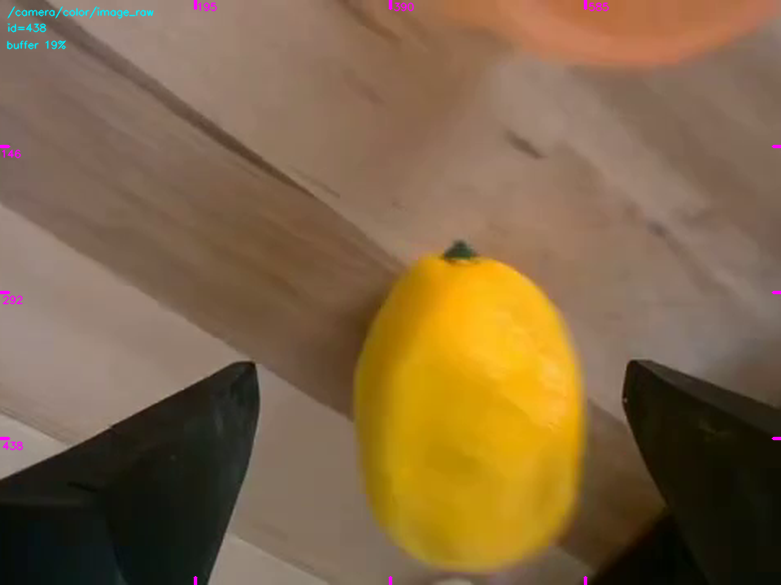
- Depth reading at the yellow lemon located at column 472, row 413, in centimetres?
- Roughly 9.7 cm from the viewpoint.
